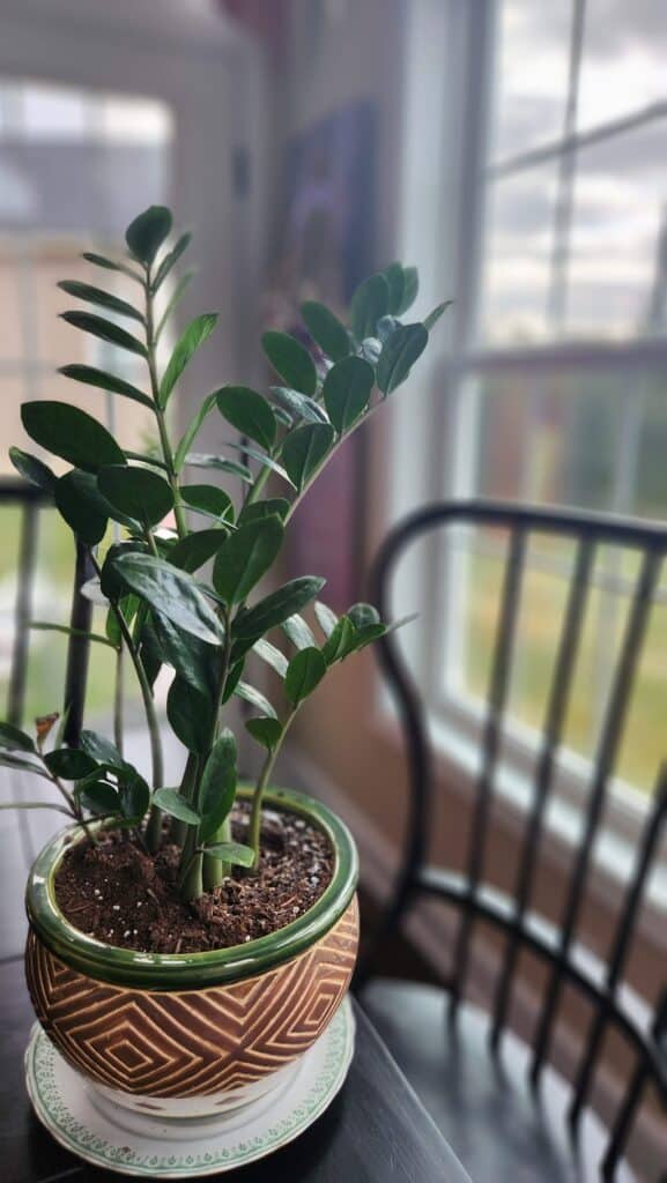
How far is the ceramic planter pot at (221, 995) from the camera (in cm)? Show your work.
Edge pixels: (24, 951), (357, 951)
Actual size ~ 16.0 cm
Apparent size = 357 - 24 = 333 px
Focal length ~ 800 px
Depth = focal length * actual size / apparent size = 800 * 16.0 / 333 = 38.4 cm
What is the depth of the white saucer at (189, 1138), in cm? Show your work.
Edge pixels: (24, 1083), (353, 1056)
Actual size ~ 17.8 cm
Apparent size = sqrt((353 - 24)**2 + (1083 - 1056)**2) = 330 px
Depth = focal length * actual size / apparent size = 800 * 17.8 / 330 = 43.2 cm
